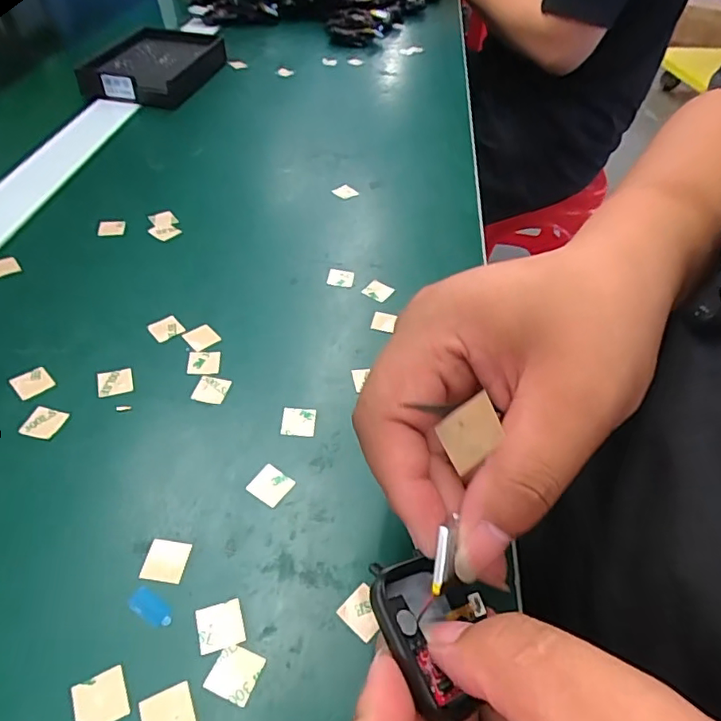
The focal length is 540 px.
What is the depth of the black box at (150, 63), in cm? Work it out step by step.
Opposite edges: (78, 67), (210, 78)
True size ≈ 12.7 cm
Apparent size = √((210 - 78)² + (78 - 67)²) = 132 px
Depth = focal length × true size / apparent size = 540 × 12.7 / 132 = 52.0 cm
